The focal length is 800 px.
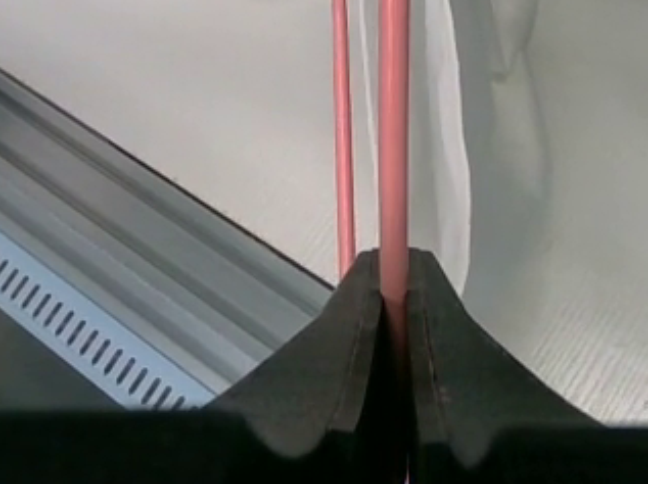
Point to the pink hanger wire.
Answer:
[395,78]

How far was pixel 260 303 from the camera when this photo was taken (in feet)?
1.668

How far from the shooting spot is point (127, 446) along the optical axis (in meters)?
0.034

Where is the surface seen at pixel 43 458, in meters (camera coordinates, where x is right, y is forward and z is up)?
(-0.011, 0.034, -0.009)

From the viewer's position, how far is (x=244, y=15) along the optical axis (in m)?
0.566

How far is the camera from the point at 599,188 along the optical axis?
0.472m

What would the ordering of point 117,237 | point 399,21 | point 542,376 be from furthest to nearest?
point 117,237, point 542,376, point 399,21

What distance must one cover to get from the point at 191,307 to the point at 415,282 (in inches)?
16.19

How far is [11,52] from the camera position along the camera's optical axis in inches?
23.99

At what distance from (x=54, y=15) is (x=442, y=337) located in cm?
58.4

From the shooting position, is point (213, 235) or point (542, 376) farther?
point (213, 235)

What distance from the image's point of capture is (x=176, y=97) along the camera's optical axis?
0.563m

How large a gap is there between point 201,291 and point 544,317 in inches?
8.45

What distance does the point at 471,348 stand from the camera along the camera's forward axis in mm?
95

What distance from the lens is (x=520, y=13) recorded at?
1.644ft

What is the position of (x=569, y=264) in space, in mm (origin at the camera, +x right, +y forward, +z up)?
(146, 467, -13)

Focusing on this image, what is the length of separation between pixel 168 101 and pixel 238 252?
126mm

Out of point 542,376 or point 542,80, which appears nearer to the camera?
point 542,376
